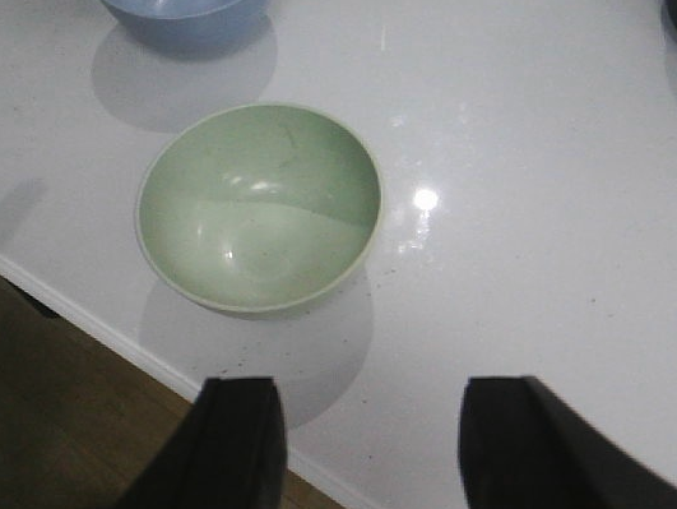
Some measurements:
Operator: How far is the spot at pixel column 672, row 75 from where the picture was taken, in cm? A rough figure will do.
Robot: The depth is 45 centimetres.
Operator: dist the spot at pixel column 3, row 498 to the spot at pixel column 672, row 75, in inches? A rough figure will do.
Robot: I'd say 44 inches.
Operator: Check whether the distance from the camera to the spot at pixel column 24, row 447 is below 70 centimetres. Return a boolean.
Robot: false
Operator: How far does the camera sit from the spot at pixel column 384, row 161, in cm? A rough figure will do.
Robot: Approximately 42 centimetres.
